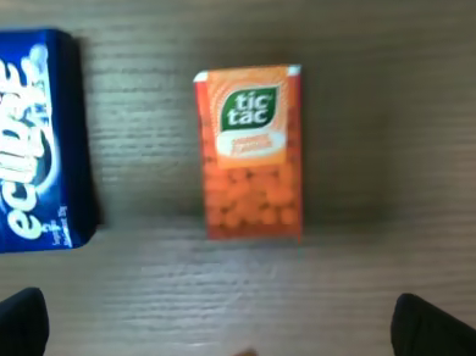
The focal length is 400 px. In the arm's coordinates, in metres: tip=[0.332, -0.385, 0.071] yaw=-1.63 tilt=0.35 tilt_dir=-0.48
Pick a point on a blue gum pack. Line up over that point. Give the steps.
Blue gum pack: at (18, 139)
Going straight down, the gripper lands at: (196, 227)
Gap right in the image ≈ -0.064 m
Gap up in the image ≈ 0.039 m
Image right, in the arm's axes = (cos(yaw), sin(yaw)) = (cos(-1.63), sin(-1.63)) = (-0.059, -0.998)
Image up, in the arm's axes = (-sin(yaw), cos(yaw)) = (0.998, -0.059)
Move = gap right × image right + gap up × image up = -0.064 × (-0.059, -0.998) + 0.039 × (0.998, -0.059) = (0.043, 0.062) m
Target = tip + move = (0.332, -0.385) + (0.043, 0.062) = (0.375, -0.323) m
Length of the move = √(0.043² + 0.062²) = 0.075 m
Lined up before moving (within 0.02 m)? 0.075 ≥ 0.02, so no
